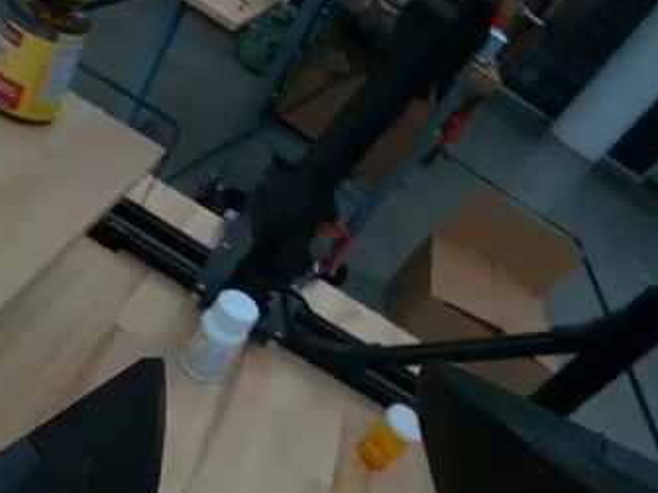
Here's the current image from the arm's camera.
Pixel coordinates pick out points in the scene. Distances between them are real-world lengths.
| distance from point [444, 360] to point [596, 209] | 518 centimetres |
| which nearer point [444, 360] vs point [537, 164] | Point [444, 360] |
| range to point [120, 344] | 63 centimetres |
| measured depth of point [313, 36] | 275 centimetres |
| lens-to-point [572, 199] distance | 539 centimetres |
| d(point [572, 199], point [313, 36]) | 334 centimetres |
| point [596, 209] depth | 551 centimetres |
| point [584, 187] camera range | 578 centimetres |
